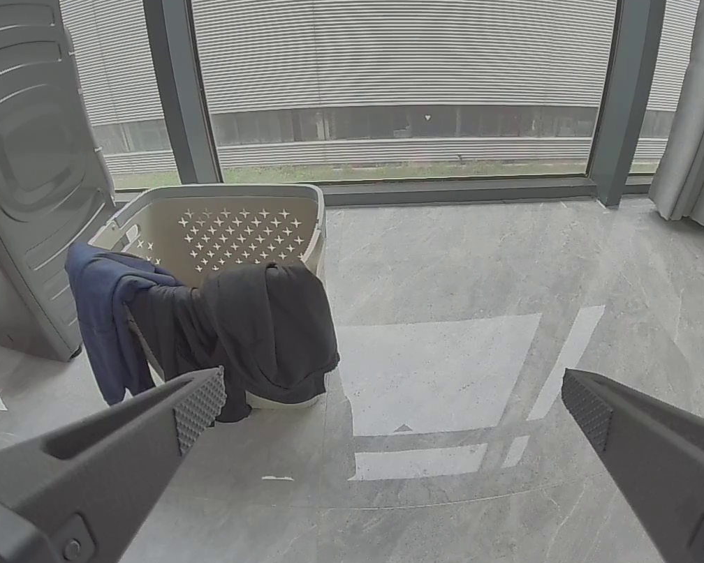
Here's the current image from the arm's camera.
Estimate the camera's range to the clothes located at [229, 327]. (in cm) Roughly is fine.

47 cm.

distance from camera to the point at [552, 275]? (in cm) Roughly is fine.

91 cm.

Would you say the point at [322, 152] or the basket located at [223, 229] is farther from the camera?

The point at [322, 152].

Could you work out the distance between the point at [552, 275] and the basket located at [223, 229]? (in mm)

834 mm.

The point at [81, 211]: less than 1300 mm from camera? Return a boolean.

True

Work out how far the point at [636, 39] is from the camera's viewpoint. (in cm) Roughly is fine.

76 cm.

